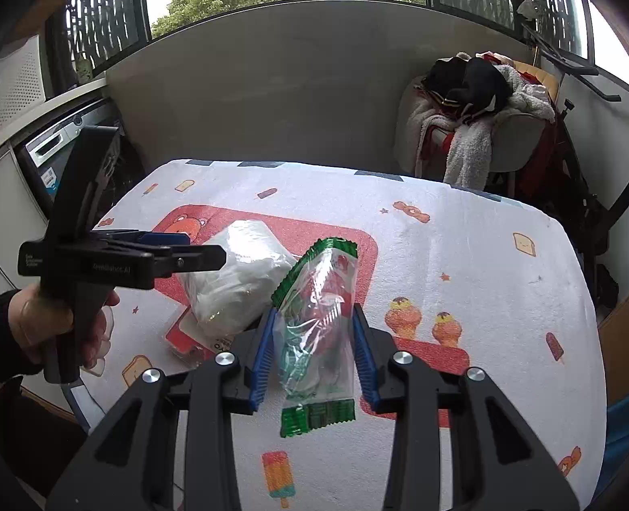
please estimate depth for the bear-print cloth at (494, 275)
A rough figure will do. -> approx. 0.24 m
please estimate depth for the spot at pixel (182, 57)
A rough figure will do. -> approx. 0.68 m
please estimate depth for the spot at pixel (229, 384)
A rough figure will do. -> approx. 0.07 m
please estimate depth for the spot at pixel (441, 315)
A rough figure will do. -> approx. 0.22 m
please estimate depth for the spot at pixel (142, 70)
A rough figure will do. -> approx. 0.66 m
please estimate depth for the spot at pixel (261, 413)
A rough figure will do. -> approx. 0.18 m
